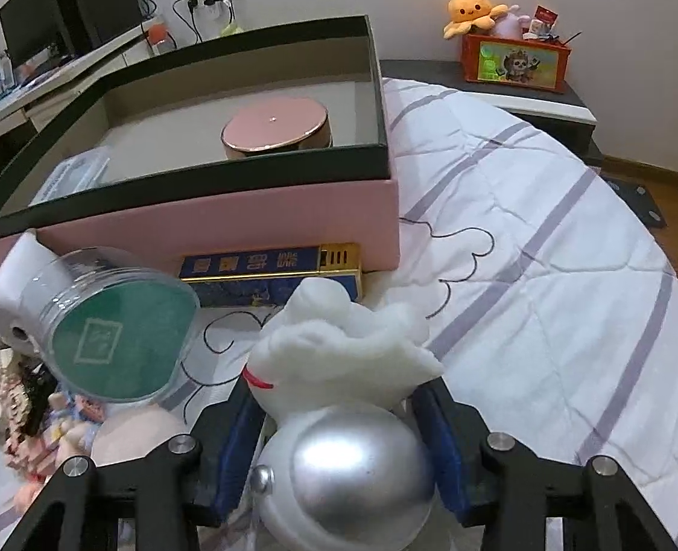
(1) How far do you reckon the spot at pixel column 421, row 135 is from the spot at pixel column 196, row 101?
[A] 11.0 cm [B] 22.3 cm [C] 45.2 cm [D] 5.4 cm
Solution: [B] 22.3 cm
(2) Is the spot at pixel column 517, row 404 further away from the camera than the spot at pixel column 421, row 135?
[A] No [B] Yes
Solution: [A] No
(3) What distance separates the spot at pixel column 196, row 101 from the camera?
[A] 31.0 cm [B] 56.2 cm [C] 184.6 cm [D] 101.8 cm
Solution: [A] 31.0 cm
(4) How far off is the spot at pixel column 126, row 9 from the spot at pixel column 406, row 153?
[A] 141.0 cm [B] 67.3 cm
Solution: [A] 141.0 cm
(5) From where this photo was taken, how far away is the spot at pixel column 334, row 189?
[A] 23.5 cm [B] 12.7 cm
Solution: [B] 12.7 cm
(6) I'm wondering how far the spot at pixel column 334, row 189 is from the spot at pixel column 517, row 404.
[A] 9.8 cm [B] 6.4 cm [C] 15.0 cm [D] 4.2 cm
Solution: [A] 9.8 cm
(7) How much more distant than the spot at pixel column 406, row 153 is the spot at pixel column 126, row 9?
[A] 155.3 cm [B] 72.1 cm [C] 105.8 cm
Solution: [B] 72.1 cm
